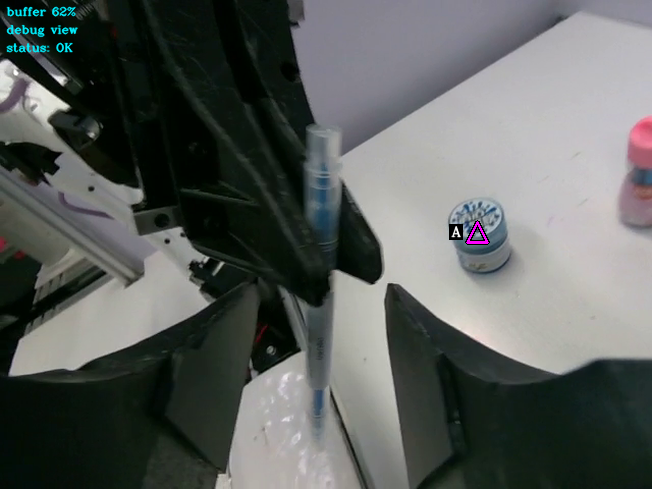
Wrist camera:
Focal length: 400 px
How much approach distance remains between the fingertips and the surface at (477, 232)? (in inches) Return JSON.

{"estimate_in": 8.5}

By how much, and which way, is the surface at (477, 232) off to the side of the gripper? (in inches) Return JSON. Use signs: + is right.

{"right_in": 6.5}

